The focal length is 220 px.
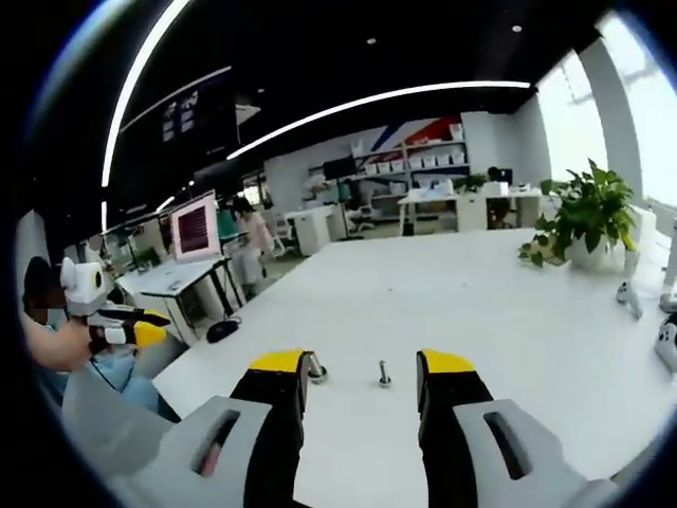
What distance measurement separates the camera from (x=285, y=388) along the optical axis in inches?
2.71

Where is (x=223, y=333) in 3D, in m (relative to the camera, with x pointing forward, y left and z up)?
(0.527, 0.369, -0.226)

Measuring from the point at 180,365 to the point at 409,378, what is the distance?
56.1cm

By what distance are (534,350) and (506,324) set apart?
0.336ft

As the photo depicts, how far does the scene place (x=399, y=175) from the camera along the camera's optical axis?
514.3 cm

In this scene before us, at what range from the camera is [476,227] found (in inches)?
104.06

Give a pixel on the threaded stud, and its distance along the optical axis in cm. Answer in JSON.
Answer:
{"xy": [315, 367], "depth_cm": 34.9}

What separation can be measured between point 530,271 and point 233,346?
35.25 inches

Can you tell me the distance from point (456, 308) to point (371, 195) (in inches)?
208.59

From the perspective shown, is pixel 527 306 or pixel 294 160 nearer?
pixel 527 306

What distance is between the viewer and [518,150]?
3.782 m

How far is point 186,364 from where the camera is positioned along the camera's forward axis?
40.7cm

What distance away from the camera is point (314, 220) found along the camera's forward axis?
11.830 feet

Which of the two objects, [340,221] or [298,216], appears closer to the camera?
[298,216]

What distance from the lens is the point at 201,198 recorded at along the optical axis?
68.4 cm

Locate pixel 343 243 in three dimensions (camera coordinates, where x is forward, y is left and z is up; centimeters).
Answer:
(129.2, 6.4, 5.9)

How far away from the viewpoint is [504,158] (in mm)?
4018

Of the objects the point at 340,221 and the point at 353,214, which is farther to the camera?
the point at 353,214
